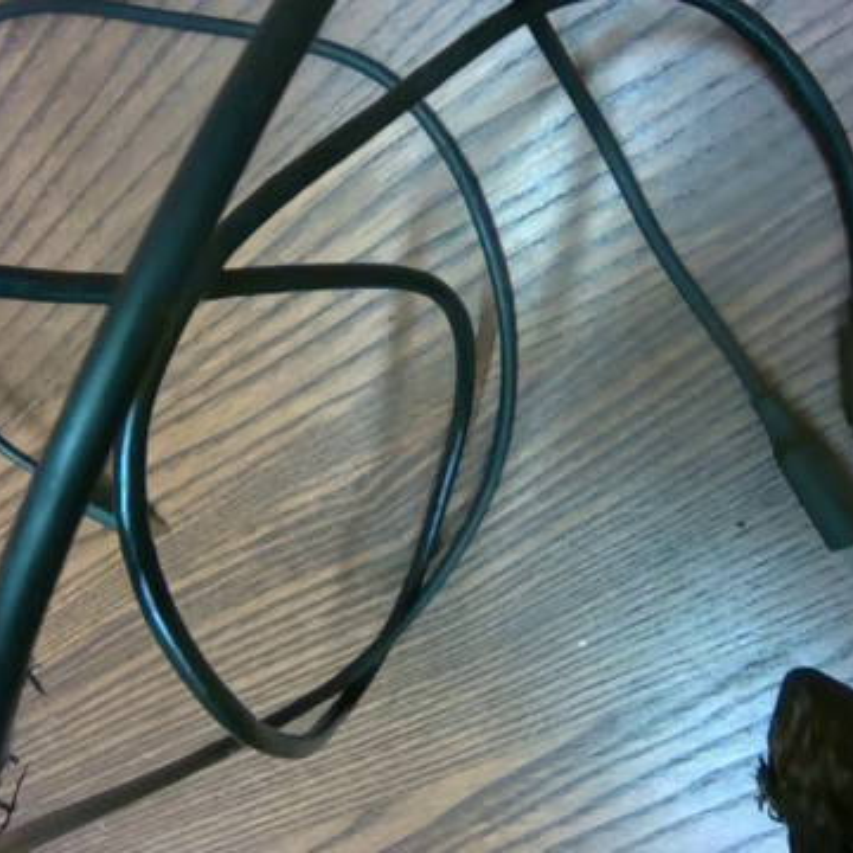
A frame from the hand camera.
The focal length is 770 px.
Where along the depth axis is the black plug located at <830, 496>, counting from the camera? 6.8 inches.
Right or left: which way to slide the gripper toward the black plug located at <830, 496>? Right.
